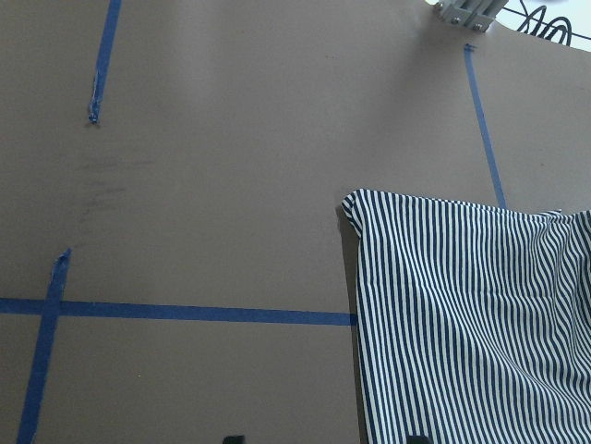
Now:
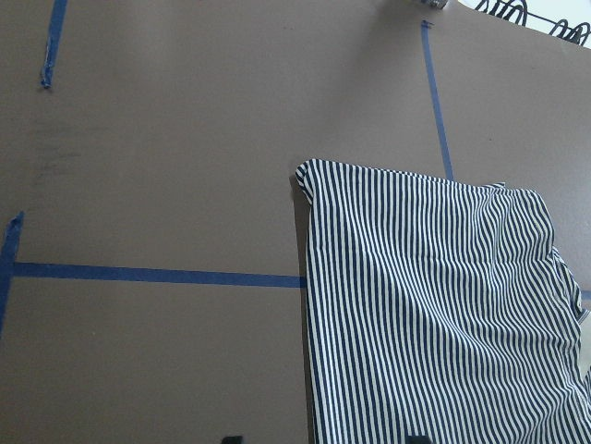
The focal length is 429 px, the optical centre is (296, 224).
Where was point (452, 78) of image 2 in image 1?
[499, 101]
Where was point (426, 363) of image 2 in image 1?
[487, 407]
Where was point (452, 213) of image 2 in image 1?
[509, 244]
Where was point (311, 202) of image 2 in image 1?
[360, 234]
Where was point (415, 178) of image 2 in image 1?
[468, 208]
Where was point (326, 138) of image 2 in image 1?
[372, 167]
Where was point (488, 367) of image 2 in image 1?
[556, 411]
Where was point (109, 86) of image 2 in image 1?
[155, 119]
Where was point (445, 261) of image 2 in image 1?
[503, 296]
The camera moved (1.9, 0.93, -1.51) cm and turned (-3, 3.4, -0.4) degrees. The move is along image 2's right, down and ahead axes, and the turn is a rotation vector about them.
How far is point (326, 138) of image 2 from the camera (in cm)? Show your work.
In image 1: (372, 167)
Lens distortion: small
Without the rotation = (372, 167) rotated by (3, -3.4, 0.4) degrees = (347, 145)
Shift in x = 347 - 326 = 21 px
Pixels from centre = 347 - 296 = 51 px
Depth = (focal length * move right - pixels from centre * move ahead) / shift = (429 * 1.9 - 51 * (-1.51)) / 21 = (815.1 - (-77.01)) / 21 = 892.11 / 21 = 42.5 cm
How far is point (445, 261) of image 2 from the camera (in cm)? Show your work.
In image 1: (503, 296)
Lens distortion: small
Without the rotation = (503, 296) rotated by (3, -3.4, 0.4) degrees = (471, 273)
Shift in x = 471 - 445 = 26 px
Pixels from centre = 471 - 296 = 175 px
Depth = (focal length * move right - pixels from centre * move ahead) / shift = (429 * 1.9 - 175 * (-1.51)) / 26 = (815.1 - (-264.25)) / 26 = 1079.35 / 26 = 41.5 cm
